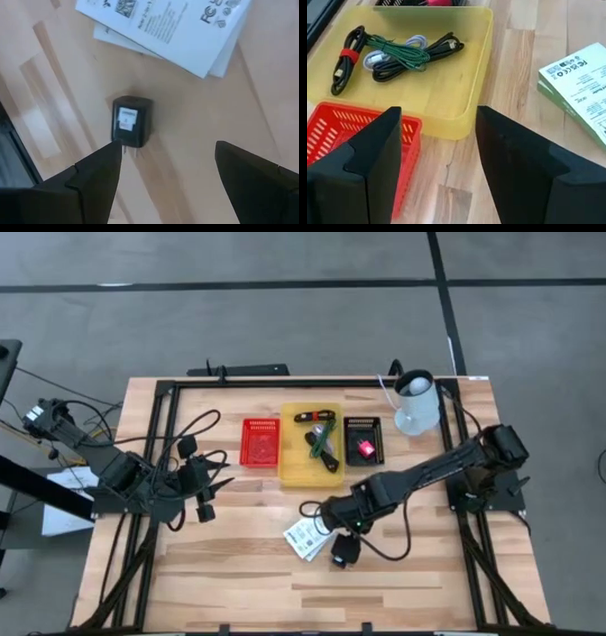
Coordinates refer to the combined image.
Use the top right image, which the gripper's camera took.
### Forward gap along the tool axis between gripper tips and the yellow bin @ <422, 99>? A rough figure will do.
0.28 m

